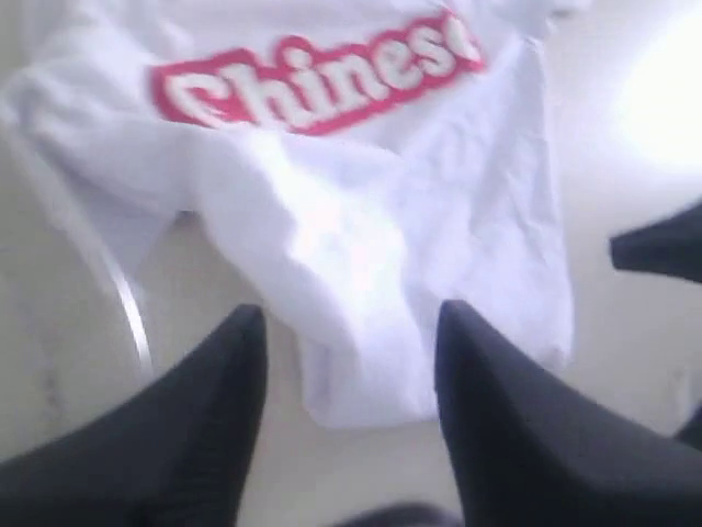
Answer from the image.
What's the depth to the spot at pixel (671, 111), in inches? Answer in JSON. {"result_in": 24}
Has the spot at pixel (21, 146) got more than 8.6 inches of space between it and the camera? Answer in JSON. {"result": true}
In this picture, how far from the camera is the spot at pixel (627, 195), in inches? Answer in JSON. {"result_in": 22}
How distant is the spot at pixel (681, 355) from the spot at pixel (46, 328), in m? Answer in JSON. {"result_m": 0.55}
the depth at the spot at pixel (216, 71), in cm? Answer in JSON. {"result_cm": 41}
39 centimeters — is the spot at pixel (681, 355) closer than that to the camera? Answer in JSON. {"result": false}
